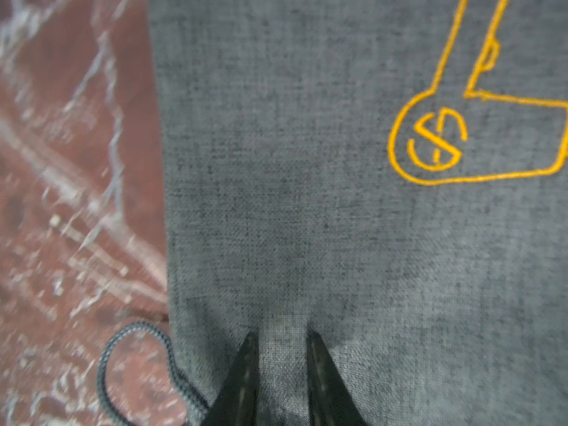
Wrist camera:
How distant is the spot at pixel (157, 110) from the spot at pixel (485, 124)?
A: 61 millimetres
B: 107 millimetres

B

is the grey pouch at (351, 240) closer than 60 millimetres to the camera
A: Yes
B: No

B

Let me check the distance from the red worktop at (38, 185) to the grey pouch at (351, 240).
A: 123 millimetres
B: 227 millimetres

A

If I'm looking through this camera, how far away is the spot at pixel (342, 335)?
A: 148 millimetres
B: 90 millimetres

B

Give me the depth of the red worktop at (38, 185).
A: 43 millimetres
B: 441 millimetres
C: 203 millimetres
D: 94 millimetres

D

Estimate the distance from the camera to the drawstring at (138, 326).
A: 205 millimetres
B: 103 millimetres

B

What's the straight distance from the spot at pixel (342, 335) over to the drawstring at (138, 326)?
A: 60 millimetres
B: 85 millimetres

B

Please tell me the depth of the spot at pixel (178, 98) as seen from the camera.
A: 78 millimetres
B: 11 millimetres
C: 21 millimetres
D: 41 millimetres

A

